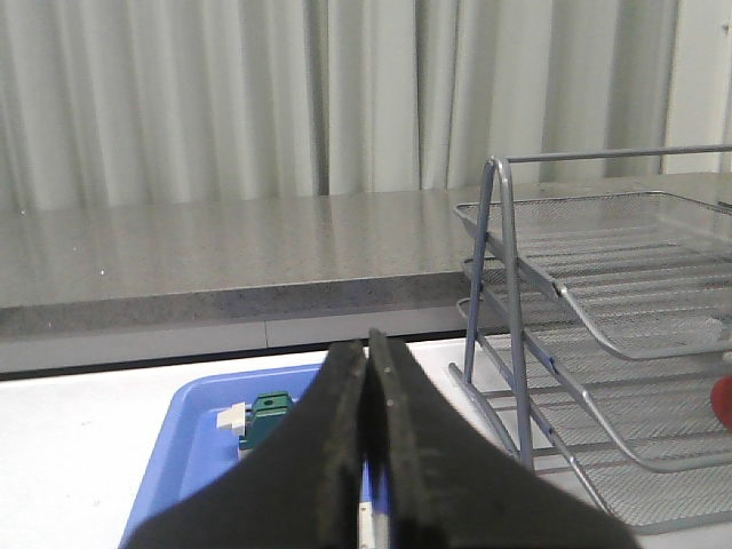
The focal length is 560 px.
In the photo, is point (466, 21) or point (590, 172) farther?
point (590, 172)

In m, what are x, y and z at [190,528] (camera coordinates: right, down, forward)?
(-0.018, 0.028, 0.057)

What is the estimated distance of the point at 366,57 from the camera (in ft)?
4.074

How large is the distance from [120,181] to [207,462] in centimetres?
91.9

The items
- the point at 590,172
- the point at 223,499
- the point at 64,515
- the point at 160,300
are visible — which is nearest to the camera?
the point at 223,499

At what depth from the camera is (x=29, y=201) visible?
125.8 centimetres

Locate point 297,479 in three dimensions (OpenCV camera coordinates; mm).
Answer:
(-8, 27, 66)

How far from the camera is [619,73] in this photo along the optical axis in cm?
131.2

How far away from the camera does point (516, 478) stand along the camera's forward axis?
6.6 cm

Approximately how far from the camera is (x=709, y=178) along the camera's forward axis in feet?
4.200

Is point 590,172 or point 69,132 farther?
point 590,172

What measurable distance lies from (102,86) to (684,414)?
3.949ft

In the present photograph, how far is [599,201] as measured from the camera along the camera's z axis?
682 mm

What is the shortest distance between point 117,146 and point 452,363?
94.2cm

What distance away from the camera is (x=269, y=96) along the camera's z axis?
4.157 ft

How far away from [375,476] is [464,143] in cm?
126.3

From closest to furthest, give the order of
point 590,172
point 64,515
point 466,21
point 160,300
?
point 64,515 < point 160,300 < point 466,21 < point 590,172

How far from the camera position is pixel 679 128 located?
4.430ft

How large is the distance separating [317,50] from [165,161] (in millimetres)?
422

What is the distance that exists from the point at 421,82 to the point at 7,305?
0.930 m

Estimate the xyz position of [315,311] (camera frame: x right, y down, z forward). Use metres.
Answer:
(-0.067, 0.080, 0.721)

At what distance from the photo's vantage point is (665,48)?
4.251ft

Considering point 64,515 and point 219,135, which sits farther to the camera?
point 219,135
